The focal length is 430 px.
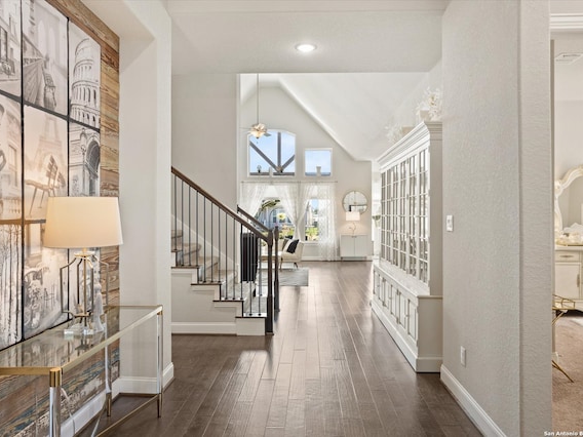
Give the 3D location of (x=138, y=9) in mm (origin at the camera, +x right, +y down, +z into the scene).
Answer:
(-1016, -1386, 2860)

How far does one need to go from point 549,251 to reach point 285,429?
70.9 inches

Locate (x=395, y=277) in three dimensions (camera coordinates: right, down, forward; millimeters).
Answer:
(1176, 665, 4766)

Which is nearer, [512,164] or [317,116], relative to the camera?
[512,164]

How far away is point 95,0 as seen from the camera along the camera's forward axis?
105 inches

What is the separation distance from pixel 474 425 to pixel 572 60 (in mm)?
3518

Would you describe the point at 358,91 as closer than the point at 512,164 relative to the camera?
No

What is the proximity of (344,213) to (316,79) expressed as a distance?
506 cm

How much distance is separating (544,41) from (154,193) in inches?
102

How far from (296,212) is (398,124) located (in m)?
6.53

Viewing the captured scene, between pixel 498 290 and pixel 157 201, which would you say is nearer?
pixel 498 290

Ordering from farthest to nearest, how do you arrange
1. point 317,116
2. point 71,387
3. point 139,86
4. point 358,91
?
point 317,116, point 358,91, point 139,86, point 71,387

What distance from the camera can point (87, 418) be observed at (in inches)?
107

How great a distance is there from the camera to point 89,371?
280 cm

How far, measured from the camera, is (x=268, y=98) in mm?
13279

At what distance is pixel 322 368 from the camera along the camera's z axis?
3657 millimetres

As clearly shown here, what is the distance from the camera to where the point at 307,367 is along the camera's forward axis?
3691 mm

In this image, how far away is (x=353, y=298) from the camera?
6.96 metres

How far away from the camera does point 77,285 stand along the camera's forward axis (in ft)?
8.77

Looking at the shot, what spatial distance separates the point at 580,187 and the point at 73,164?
6.15m

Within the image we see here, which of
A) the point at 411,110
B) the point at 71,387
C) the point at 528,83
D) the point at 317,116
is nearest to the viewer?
the point at 528,83

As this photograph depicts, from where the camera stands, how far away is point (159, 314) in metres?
2.88

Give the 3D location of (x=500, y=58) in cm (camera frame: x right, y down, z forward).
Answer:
(115, -88, 230)
